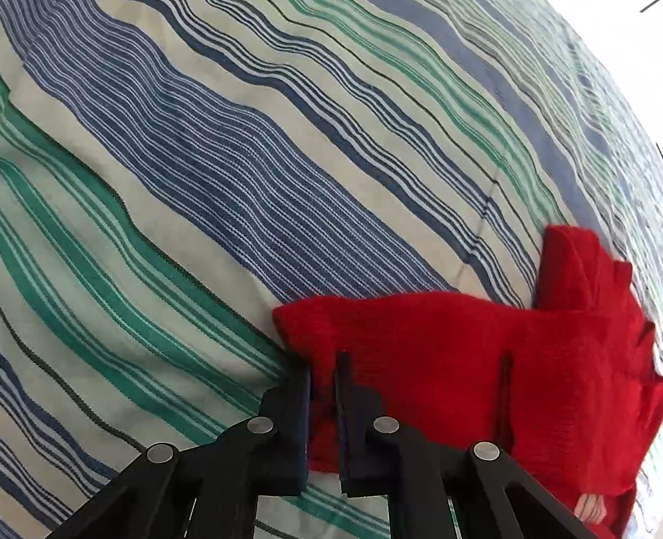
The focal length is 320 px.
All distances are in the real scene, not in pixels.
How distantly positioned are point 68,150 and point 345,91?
0.105 metres

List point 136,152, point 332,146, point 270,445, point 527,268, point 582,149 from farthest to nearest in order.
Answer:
1. point 582,149
2. point 527,268
3. point 332,146
4. point 136,152
5. point 270,445

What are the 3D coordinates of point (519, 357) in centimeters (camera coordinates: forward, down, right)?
(11.7, 3.6, 8.0)

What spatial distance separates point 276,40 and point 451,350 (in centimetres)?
13.9

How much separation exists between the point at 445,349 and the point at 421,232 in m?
0.044

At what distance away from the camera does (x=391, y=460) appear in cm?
6.2

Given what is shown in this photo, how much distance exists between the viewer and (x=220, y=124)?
94 millimetres

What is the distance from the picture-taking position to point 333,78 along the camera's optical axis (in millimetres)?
114

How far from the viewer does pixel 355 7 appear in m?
0.127

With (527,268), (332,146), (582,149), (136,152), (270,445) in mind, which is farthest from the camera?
(582,149)

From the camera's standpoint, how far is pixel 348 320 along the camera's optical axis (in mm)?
102

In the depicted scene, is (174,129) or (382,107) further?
(382,107)

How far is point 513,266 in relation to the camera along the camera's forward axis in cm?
14.0

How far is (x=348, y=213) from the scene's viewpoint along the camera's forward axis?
10.9 cm

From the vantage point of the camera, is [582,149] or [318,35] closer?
[318,35]

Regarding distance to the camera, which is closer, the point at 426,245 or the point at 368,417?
the point at 368,417

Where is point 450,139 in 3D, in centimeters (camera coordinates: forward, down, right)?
(13.4, -6.0, 5.5)

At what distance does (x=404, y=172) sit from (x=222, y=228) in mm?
73

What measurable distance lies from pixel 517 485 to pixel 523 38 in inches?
14.27

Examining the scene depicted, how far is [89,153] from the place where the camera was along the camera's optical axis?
7.7 cm

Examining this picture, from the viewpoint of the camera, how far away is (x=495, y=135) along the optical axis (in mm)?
147

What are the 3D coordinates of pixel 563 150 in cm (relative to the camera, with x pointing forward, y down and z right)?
(18.7, -9.1, 17.7)

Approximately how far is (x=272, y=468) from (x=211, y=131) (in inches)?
3.82
